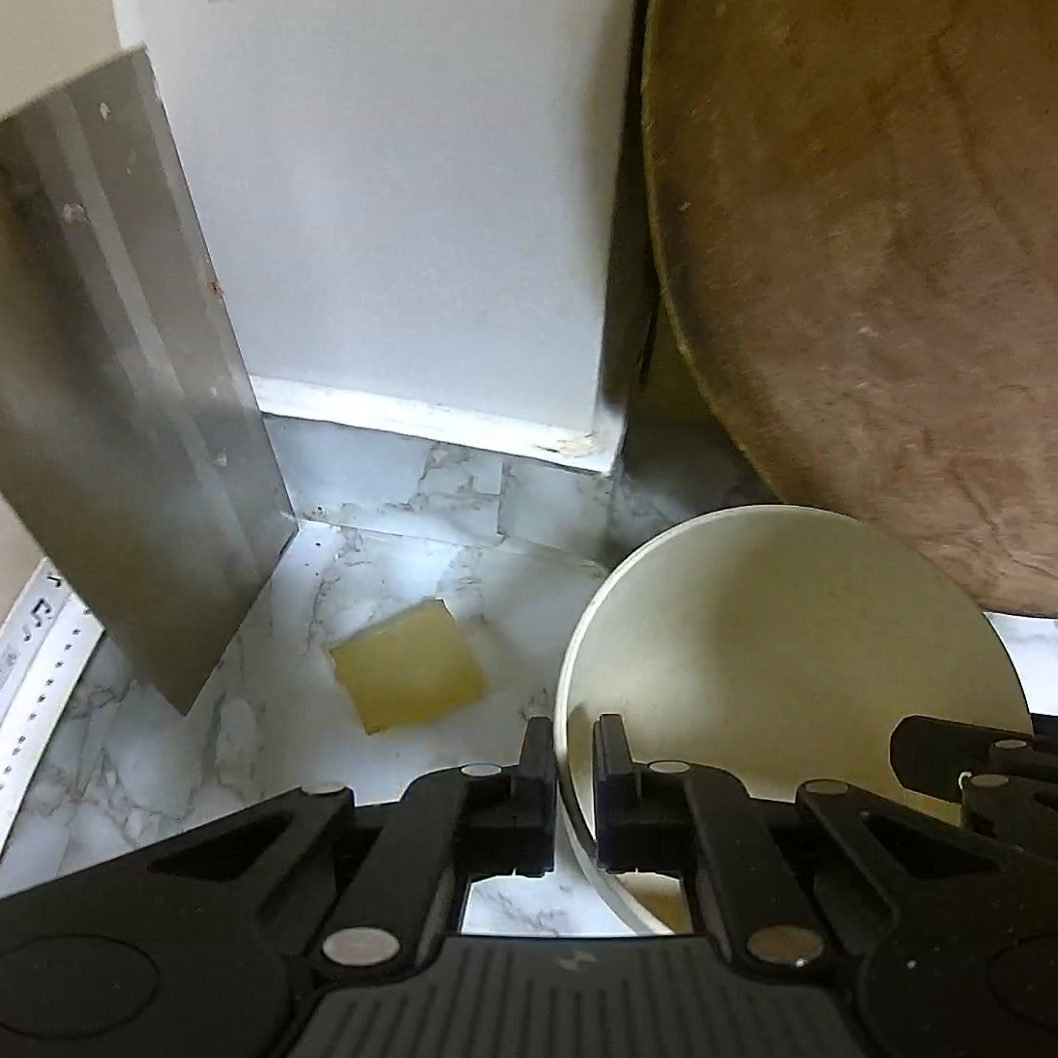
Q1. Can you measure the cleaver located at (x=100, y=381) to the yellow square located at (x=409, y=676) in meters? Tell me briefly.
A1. About 0.140 m apart.

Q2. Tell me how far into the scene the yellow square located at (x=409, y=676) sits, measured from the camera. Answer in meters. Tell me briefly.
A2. Looks like 0.243 m.

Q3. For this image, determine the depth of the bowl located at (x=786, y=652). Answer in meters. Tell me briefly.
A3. 0.193 m from the camera.

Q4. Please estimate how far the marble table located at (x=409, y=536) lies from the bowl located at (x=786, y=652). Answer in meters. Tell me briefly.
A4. roughly 0.158 m

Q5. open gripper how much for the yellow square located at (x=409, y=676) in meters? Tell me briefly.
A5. I'd estimate 0.047 m.

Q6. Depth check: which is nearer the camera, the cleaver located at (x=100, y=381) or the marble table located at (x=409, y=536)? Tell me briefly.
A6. The cleaver, by the look of it.

